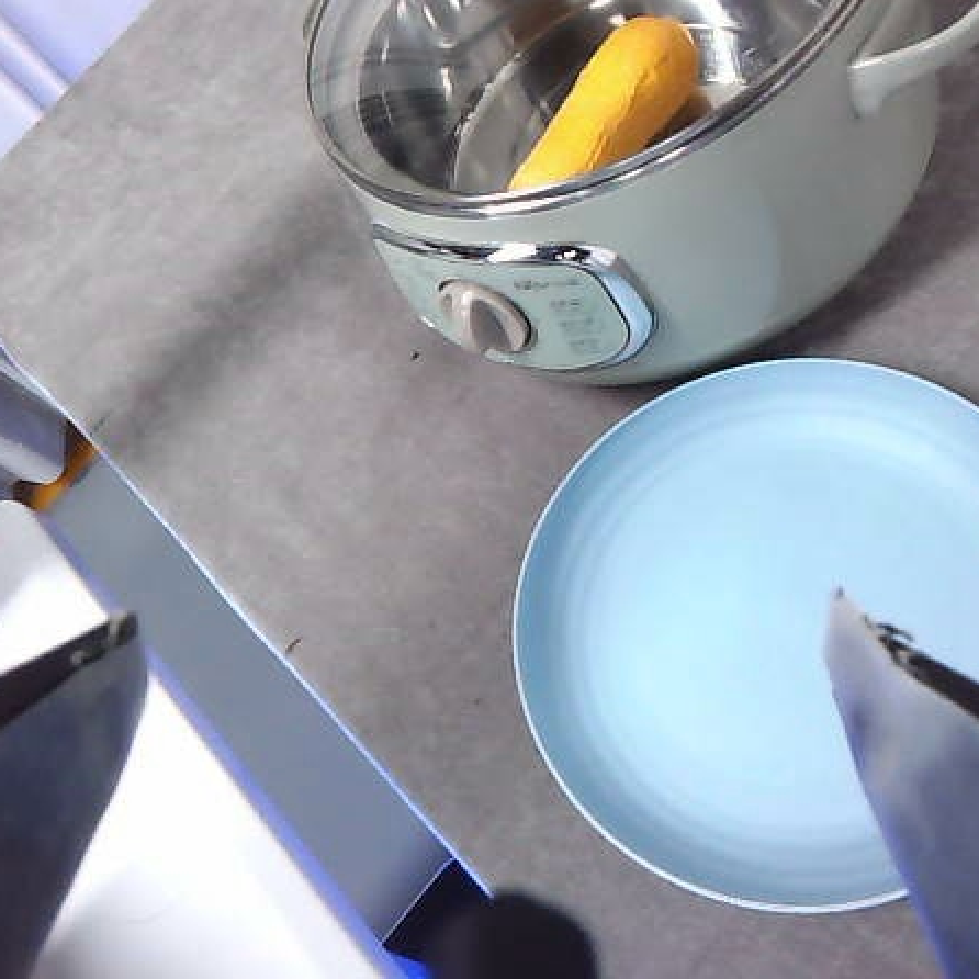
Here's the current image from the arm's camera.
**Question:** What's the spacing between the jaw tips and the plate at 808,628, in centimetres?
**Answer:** About 25.6 cm from the plate at 808,628.

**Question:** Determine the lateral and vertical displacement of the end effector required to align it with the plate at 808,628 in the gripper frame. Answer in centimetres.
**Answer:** Shift 11.4 cm to the right and 11.8 cm down.

